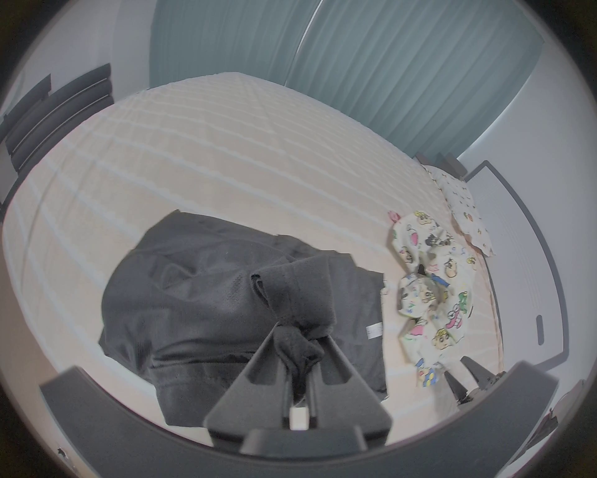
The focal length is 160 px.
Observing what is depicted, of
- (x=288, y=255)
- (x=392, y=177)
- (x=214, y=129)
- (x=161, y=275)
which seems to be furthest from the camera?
(x=392, y=177)

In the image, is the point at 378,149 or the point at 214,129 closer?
the point at 214,129

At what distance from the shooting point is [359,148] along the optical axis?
1.901ft

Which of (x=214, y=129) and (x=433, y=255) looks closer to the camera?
(x=433, y=255)

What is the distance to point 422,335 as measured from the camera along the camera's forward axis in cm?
20.4

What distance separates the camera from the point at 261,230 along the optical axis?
0.775 ft

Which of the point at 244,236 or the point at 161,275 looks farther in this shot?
the point at 244,236

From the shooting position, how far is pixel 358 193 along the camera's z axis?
38.6 centimetres

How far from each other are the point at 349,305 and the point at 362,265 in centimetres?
8.9

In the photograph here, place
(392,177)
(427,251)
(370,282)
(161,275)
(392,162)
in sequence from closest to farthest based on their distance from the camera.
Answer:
(161,275), (370,282), (427,251), (392,177), (392,162)

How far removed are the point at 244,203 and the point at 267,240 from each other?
0.275 ft

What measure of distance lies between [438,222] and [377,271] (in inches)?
20.82

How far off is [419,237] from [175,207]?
0.48 meters

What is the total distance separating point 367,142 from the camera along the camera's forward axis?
2.225 feet

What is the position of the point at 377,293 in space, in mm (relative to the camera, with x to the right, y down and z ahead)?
(132, 90, 241)

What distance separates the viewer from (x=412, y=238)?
1.044 feet

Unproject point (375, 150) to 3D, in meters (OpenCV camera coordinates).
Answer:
(0.372, -0.420, 0.661)

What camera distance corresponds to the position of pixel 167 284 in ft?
0.42

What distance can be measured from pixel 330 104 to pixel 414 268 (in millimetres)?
1414

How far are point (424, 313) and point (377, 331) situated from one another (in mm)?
109

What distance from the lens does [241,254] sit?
17.4 centimetres

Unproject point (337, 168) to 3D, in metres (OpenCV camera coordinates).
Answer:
(0.111, -0.193, 0.413)

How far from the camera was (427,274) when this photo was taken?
263 millimetres
